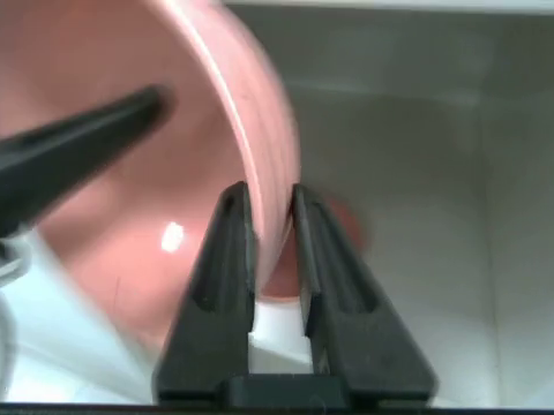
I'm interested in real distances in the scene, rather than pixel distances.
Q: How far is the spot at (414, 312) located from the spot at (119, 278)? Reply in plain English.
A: Straight-line distance, the spot at (414, 312) to the spot at (119, 278): 31.3 cm.
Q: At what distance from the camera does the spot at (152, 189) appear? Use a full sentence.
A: The spot at (152, 189) lies at roughly 18.7 cm from the camera.
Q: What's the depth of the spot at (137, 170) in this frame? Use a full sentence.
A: In camera coordinates, the spot at (137, 170) has a depth of 18.6 cm.
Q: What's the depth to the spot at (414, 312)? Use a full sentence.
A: The spot at (414, 312) lies at roughly 39.2 cm from the camera.
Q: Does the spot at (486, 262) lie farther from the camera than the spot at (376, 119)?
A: nope
